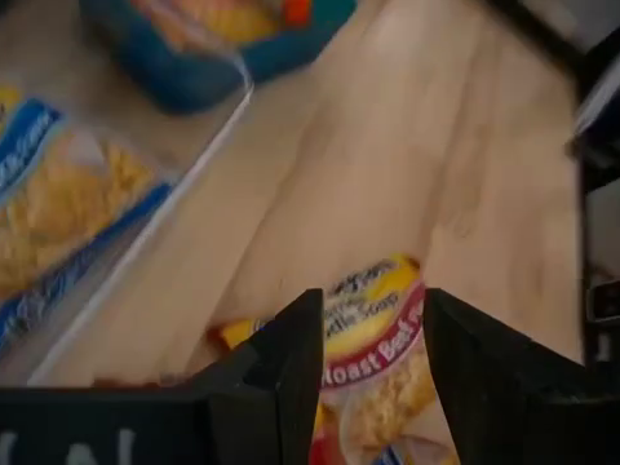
Swiping the blue-and-yellow noodle packet at column 40, row 187 toward the gripper: right or left, from the camera's view?
right
To put the blue-and-yellow noodle packet at column 40, row 187 dead centre, is aiming the camera a bit more to the right the correct fix?
no
